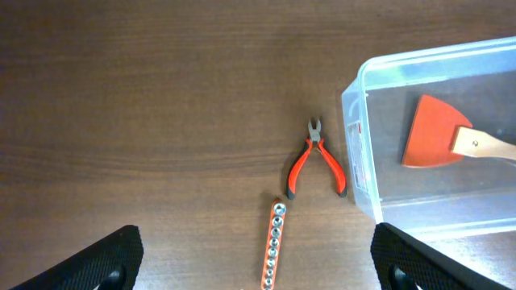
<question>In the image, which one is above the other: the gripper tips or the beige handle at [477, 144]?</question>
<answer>the beige handle at [477, 144]</answer>
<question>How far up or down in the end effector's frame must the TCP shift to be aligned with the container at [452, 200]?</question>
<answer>152 mm down</answer>
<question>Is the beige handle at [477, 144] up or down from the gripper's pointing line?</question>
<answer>down</answer>
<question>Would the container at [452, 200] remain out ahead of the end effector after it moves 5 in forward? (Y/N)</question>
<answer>Y</answer>
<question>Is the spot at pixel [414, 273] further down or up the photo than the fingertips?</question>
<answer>down</answer>
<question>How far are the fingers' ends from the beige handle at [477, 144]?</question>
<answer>373 mm</answer>
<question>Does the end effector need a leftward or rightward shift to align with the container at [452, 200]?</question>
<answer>right</answer>
